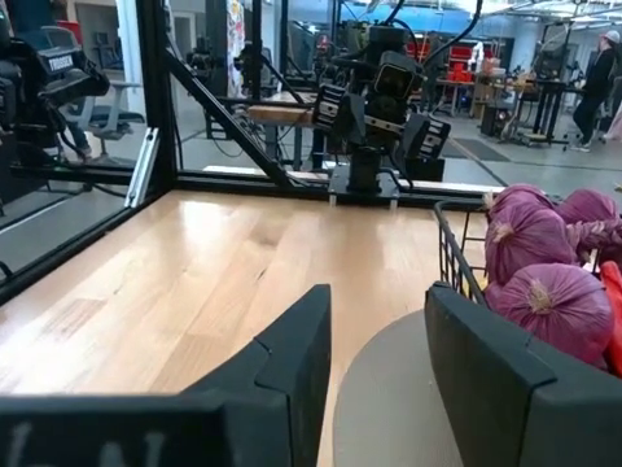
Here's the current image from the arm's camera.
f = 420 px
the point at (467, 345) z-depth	82 millimetres
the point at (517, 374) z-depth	63 millimetres
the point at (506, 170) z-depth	4058 millimetres
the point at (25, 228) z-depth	609 millimetres
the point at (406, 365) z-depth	345 millimetres
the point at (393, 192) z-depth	750 millimetres
